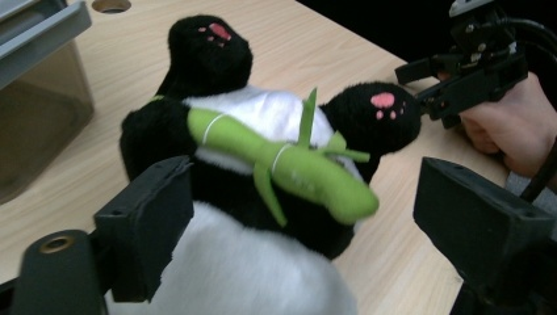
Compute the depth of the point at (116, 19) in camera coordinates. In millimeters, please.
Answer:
374
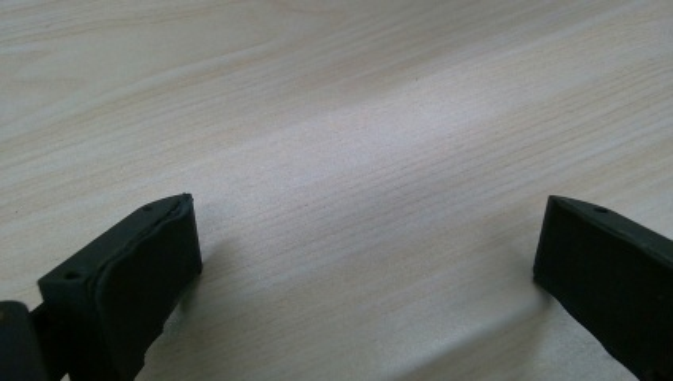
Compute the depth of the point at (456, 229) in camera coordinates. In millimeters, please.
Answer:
104
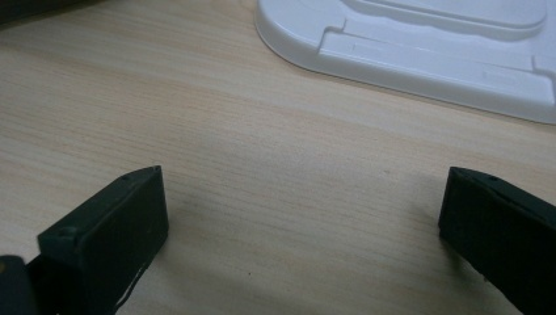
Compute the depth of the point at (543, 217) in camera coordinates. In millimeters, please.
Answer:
58
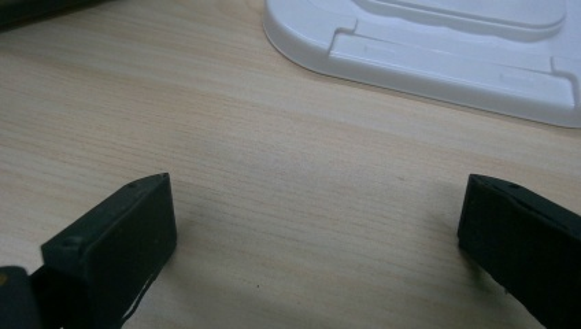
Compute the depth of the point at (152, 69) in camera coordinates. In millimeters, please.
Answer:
131
